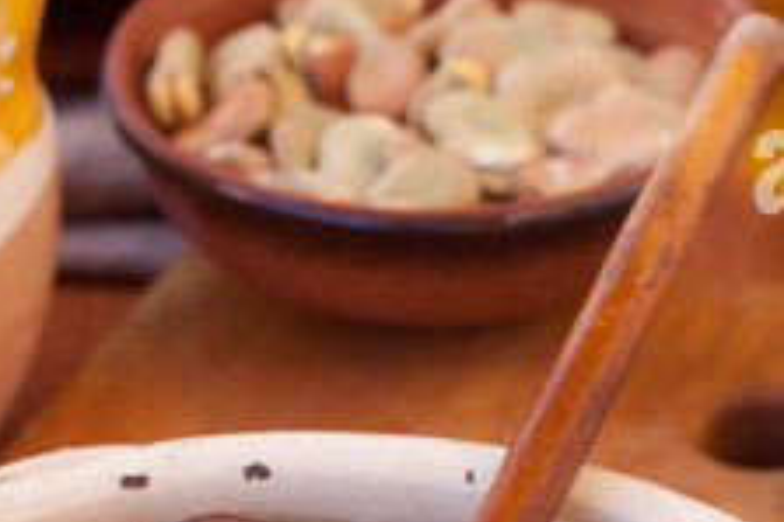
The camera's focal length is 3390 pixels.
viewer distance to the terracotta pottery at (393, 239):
67.7cm
